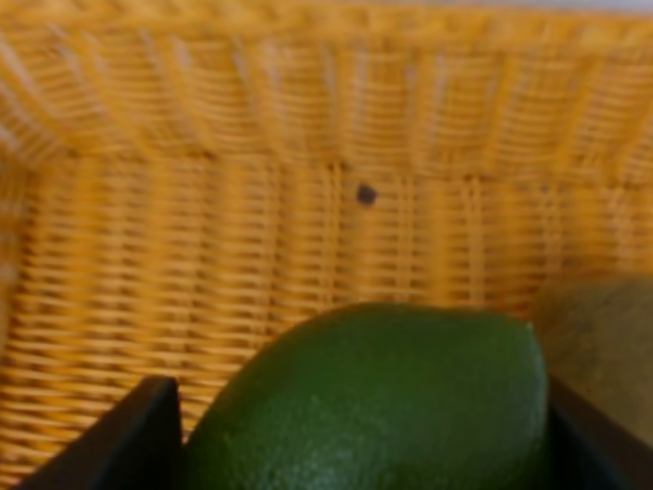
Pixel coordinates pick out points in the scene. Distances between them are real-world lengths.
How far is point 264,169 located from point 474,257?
0.265 ft

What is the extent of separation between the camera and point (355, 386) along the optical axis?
8.7 centimetres

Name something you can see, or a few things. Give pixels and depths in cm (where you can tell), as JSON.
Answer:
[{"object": "lime", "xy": [378, 399], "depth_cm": 8.5}, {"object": "brown kiwi", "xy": [602, 338]}]

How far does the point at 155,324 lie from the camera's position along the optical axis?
21.0cm

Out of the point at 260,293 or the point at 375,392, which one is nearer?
the point at 375,392

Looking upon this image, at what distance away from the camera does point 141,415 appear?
10.4 centimetres

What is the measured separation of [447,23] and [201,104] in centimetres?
8.3

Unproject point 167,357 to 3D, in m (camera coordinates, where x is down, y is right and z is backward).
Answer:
(0.037, -0.054, -0.209)

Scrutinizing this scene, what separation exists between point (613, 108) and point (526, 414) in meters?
0.138

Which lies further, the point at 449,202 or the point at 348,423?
the point at 449,202

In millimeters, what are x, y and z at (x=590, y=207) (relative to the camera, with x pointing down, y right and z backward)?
(-15, 95, -223)

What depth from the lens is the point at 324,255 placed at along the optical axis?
21.6 centimetres

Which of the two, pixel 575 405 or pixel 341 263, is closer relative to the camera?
pixel 575 405

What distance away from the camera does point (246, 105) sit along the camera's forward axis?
0.205m

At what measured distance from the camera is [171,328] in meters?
0.211

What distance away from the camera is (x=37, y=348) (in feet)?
0.679

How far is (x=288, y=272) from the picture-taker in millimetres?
215

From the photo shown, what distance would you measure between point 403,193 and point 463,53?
0.054m
